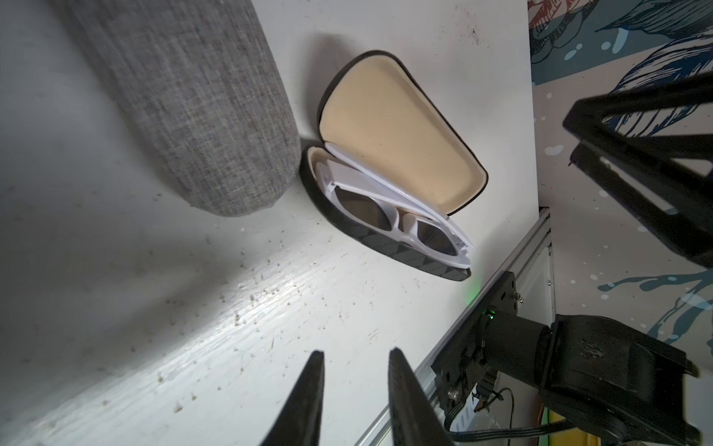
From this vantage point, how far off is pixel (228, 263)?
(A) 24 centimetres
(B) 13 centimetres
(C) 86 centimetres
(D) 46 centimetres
(B) 13 centimetres
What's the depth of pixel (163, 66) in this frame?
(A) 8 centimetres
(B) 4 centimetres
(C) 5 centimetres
(A) 8 centimetres
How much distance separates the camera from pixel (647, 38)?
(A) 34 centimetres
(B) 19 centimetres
(A) 34 centimetres
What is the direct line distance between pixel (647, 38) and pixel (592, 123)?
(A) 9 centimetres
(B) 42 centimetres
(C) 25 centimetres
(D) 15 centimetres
(B) 42 centimetres
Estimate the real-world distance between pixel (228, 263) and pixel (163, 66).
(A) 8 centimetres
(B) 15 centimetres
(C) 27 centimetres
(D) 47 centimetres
(A) 8 centimetres
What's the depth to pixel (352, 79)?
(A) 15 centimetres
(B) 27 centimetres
(A) 15 centimetres
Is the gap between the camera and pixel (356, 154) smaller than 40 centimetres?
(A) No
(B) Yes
(B) Yes
